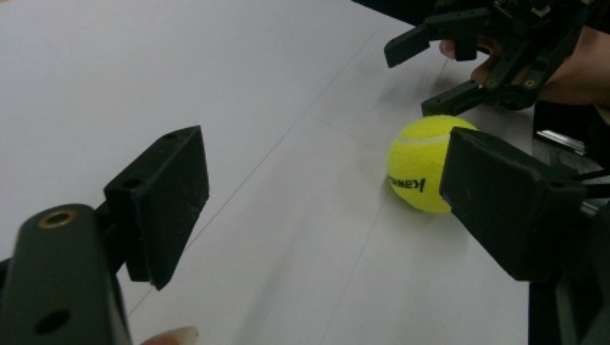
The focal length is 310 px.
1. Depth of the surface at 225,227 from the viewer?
around 0.195 metres
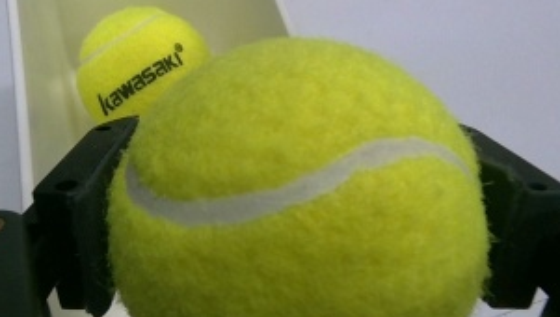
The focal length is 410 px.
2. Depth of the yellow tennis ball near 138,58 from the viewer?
around 0.174 metres
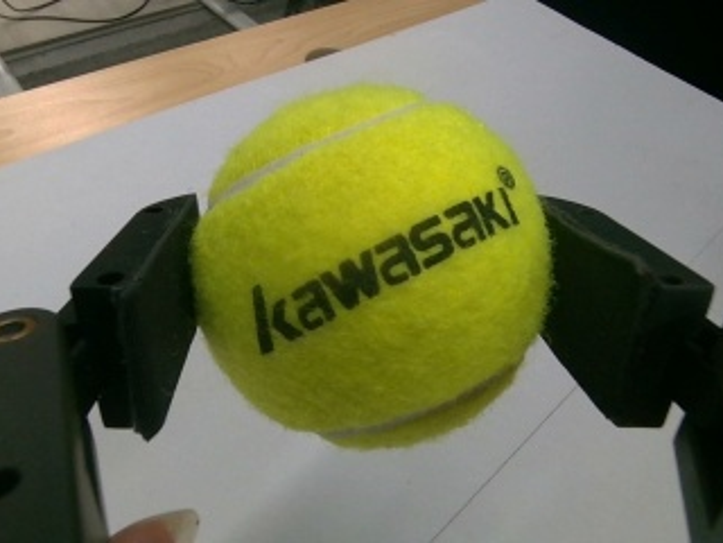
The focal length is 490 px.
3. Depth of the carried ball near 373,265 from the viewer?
around 0.076 metres
